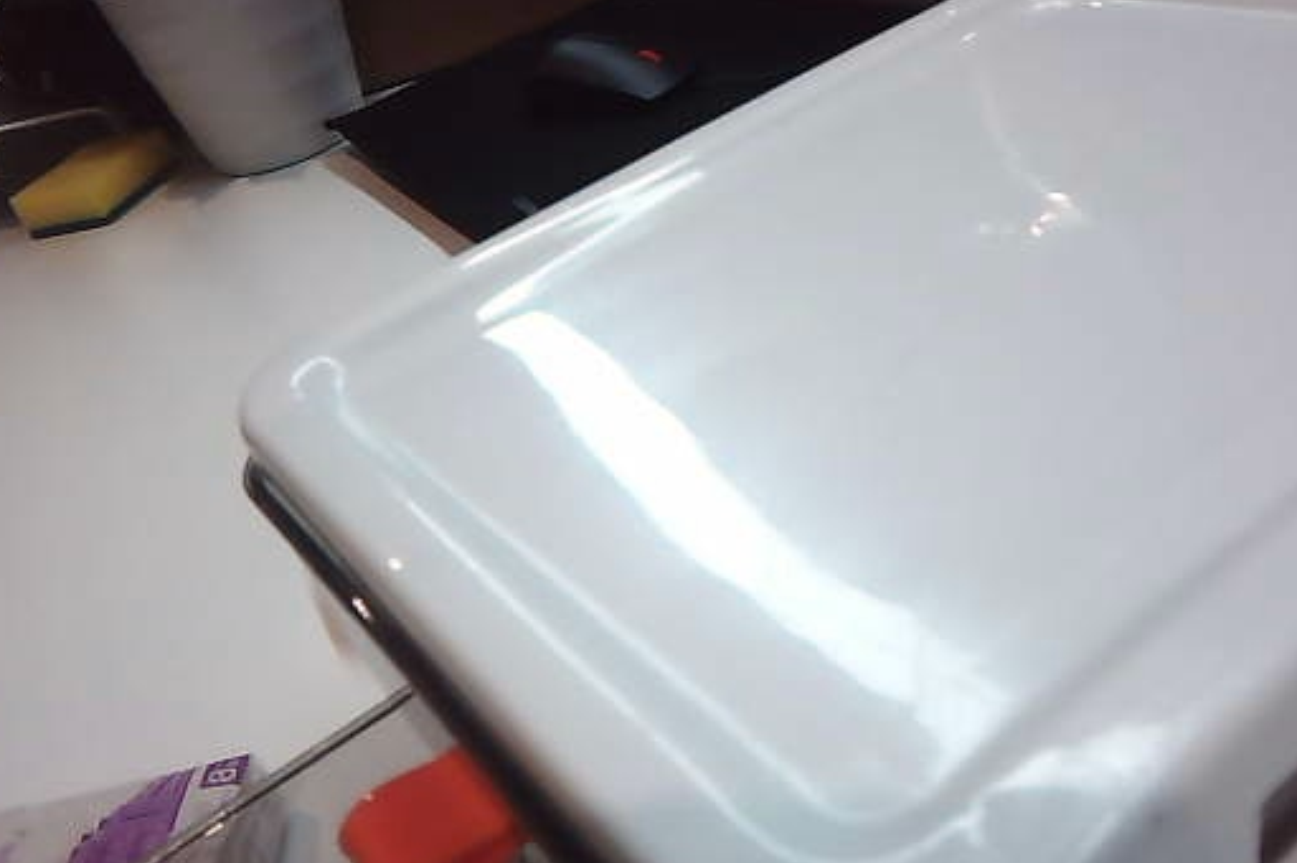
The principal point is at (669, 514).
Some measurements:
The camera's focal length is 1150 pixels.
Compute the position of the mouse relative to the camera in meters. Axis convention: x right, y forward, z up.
(-0.046, 0.632, 0.241)
